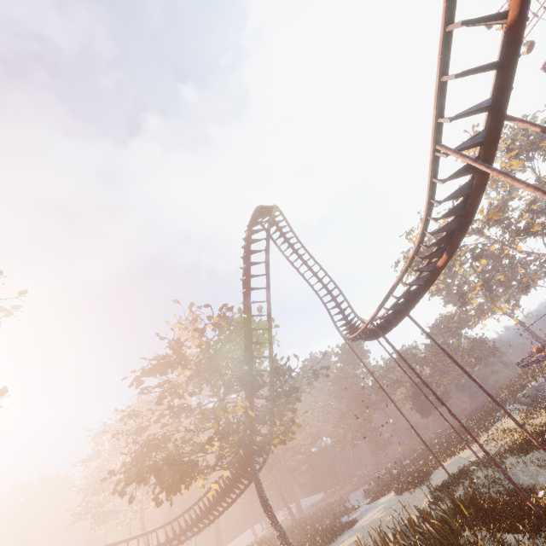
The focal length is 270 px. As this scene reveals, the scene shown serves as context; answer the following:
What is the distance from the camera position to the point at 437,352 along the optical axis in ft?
224

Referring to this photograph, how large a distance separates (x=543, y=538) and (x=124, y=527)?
3210 inches

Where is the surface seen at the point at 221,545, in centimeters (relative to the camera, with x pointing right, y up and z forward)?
(-978, -5164, 5172)

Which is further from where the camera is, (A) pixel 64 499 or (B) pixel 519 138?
(A) pixel 64 499

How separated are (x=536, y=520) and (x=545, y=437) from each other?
7.78 m

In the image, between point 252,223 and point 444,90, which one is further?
point 252,223

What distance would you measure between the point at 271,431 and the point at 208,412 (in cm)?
468

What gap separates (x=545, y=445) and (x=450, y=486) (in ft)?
18.4

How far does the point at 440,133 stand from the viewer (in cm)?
772

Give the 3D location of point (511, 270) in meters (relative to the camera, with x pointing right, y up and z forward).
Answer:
(52.65, 0.66, 60.28)

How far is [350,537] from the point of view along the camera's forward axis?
22797mm

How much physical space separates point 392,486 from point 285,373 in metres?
23.6

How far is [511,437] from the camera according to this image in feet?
70.4

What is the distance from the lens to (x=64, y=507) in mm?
63875

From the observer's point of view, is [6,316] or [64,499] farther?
[64,499]

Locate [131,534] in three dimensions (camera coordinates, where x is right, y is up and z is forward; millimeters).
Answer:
(-30191, -55912, 58375)

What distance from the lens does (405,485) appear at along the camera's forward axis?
25750mm

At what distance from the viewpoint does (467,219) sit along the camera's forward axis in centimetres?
984

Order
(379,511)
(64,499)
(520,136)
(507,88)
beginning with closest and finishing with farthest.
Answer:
(507,88) < (379,511) < (520,136) < (64,499)

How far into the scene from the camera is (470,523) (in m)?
9.71

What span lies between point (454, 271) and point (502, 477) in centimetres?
6122

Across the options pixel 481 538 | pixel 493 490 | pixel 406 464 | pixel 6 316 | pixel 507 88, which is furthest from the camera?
pixel 406 464

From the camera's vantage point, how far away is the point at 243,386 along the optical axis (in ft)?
61.7
